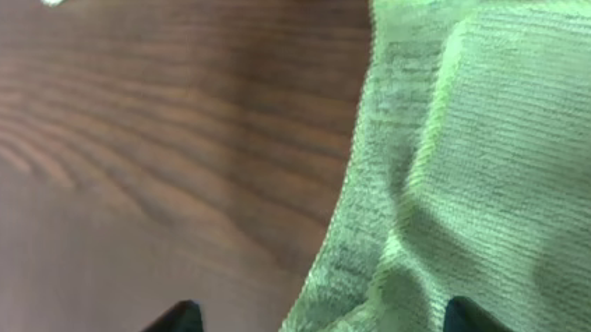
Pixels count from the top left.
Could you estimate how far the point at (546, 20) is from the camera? 11 cm
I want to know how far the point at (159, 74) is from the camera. 25 cm
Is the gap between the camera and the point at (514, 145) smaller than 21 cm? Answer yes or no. yes
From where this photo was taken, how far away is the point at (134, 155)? 25 cm
